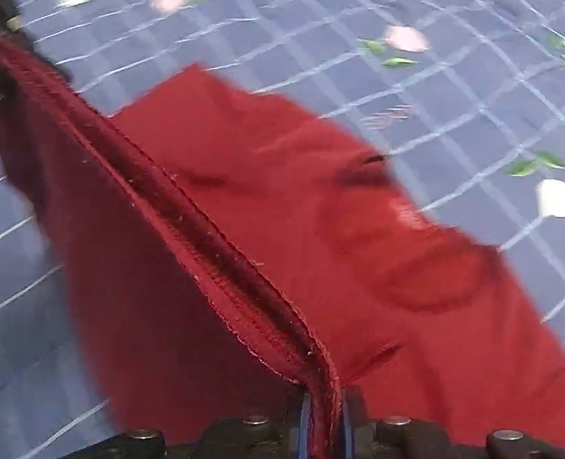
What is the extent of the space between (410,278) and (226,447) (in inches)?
13.09

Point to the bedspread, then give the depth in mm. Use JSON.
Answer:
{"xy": [559, 92], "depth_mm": 515}

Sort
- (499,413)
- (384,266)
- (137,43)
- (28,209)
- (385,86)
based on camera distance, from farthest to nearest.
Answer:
(137,43) → (385,86) → (28,209) → (384,266) → (499,413)

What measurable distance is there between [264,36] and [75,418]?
1.515 feet

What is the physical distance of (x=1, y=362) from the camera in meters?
0.386

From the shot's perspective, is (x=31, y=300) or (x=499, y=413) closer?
(x=499, y=413)

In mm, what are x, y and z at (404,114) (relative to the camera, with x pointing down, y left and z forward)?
(-121, -124, 512)

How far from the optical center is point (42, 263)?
16.95 inches

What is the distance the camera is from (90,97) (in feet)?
1.780

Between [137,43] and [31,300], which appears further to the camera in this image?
[137,43]

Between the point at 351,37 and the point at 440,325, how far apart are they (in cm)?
36.8

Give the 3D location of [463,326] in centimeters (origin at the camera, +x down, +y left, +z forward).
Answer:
(7.4, -14.0, 37.6)

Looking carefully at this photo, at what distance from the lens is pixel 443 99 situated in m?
0.523

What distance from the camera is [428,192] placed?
1.508ft

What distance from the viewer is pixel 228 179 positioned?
45.6cm

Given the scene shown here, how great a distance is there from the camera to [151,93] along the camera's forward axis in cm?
50.6

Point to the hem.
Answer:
(181, 229)

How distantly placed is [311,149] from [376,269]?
0.129 m

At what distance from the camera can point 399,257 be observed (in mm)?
408
